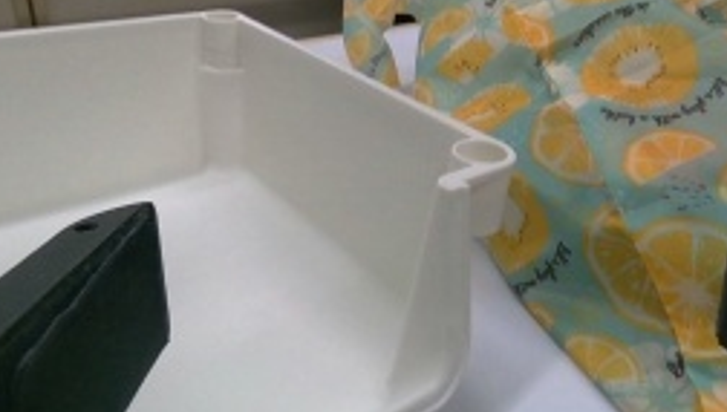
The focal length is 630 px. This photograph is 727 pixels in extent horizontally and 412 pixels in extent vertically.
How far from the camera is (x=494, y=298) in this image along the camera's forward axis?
257 millimetres

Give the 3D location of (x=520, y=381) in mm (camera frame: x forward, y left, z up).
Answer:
(218, -55, -61)

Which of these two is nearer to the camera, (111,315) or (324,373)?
(111,315)

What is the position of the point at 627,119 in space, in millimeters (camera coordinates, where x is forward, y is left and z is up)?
(232, -100, 33)

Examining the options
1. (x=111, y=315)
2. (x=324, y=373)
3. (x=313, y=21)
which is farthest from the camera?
(x=313, y=21)

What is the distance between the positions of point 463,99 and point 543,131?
58 mm

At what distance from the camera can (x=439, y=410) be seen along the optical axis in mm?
206

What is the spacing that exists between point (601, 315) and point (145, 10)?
1.580 m

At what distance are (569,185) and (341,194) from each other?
3.61 inches

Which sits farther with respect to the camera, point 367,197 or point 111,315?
point 367,197

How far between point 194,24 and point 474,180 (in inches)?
7.36

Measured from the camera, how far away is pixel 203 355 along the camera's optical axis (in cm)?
22.2

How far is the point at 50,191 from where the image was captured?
28.7cm

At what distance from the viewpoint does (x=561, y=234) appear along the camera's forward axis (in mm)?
233

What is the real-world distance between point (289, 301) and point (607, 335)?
119 mm

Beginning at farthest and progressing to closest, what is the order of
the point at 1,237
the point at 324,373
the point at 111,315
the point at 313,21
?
the point at 313,21 > the point at 1,237 > the point at 324,373 > the point at 111,315

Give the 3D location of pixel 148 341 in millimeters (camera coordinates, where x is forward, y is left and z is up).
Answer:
(88, 30, -19)

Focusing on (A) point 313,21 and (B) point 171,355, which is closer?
(B) point 171,355

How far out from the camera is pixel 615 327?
0.713ft

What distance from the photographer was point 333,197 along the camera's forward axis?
0.269 meters

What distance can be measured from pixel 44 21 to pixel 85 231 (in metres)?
1.552

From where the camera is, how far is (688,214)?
206mm

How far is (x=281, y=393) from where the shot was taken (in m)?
0.210
